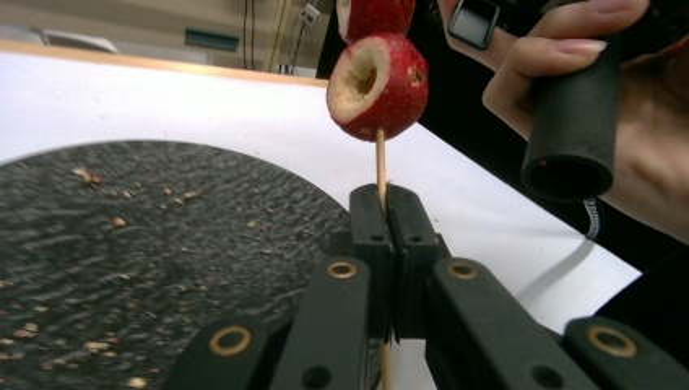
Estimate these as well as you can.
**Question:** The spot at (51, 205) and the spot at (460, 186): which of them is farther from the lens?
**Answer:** spot at (460, 186)

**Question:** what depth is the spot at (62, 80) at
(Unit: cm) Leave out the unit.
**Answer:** 30.3

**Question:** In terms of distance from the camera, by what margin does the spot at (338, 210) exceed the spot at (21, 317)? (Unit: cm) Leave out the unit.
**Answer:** 10.9

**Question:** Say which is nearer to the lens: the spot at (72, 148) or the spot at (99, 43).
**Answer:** spot at (72, 148)

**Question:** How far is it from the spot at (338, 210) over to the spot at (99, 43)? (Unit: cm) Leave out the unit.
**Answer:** 146.4

